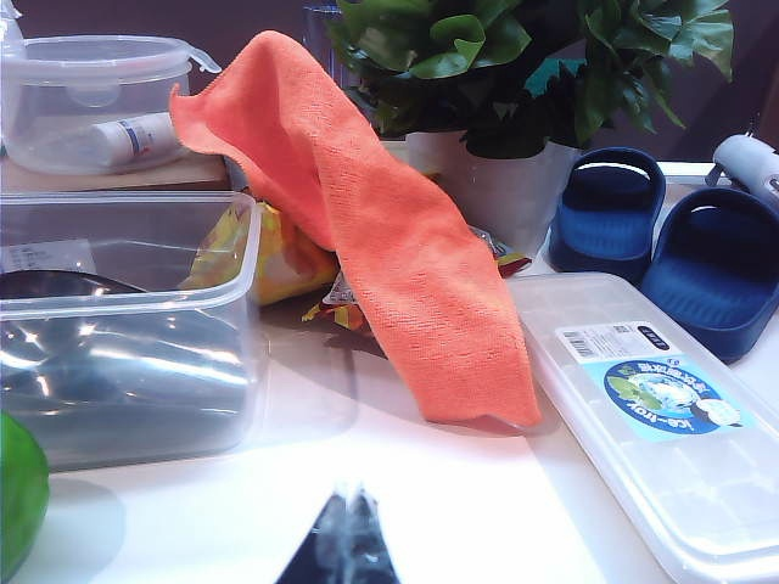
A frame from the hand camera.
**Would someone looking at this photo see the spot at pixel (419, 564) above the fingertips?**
no

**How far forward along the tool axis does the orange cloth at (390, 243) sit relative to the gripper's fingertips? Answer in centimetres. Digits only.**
23.8

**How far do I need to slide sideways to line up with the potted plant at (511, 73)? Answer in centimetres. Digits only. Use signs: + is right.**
7.5

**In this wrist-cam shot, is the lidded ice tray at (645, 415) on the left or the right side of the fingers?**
right

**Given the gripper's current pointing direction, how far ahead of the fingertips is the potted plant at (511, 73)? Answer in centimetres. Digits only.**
31.0

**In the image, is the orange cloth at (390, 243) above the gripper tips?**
yes

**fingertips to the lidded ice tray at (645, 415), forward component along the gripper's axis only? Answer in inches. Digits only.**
6.2

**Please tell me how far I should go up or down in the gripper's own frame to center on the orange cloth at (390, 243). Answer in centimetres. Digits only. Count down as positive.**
6.9

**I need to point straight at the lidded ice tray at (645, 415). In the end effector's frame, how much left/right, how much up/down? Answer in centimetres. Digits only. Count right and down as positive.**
13.7, 12.8

